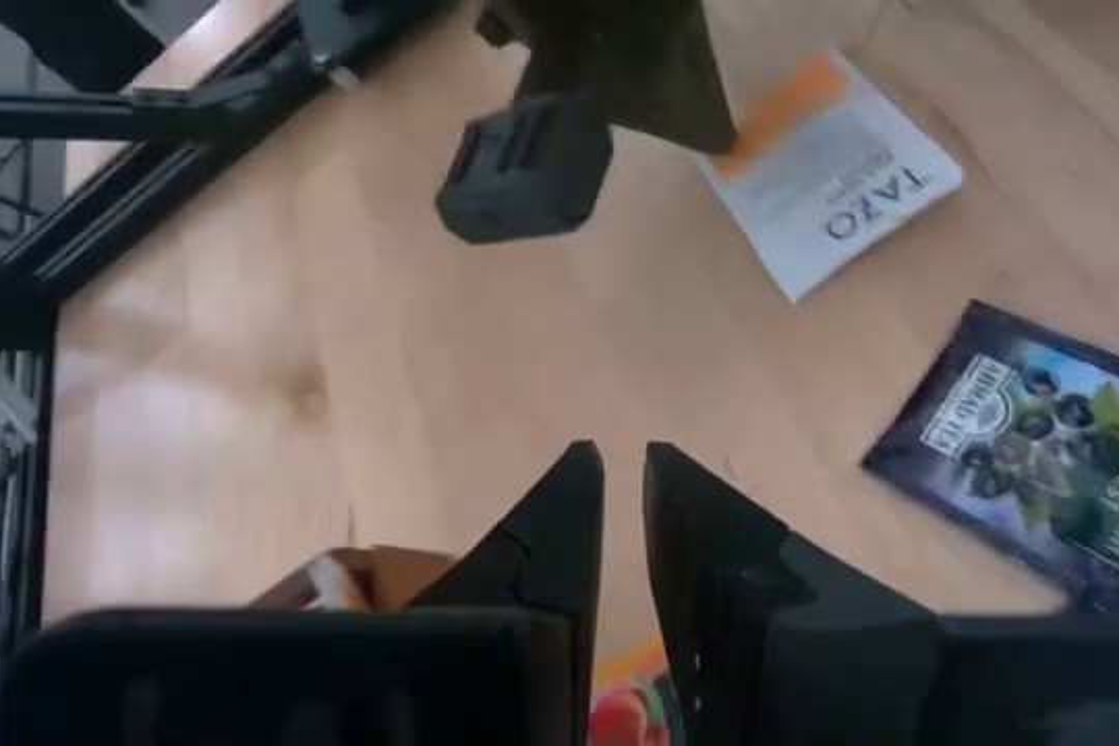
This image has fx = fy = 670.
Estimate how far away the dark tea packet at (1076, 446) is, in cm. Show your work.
True size ≈ 6.4 cm
Opposite edges: (1032, 562), (1111, 355)
Size in pixels = √((1111 − 1032)² + (562 − 355)²) = 222 px
Distance from the camera = focal length × true size ÷ size in pixels = 670 × 6.4 ÷ 222 = 19.3 cm
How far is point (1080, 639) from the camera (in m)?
0.03
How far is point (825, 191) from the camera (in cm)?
24.8
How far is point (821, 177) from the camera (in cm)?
25.1
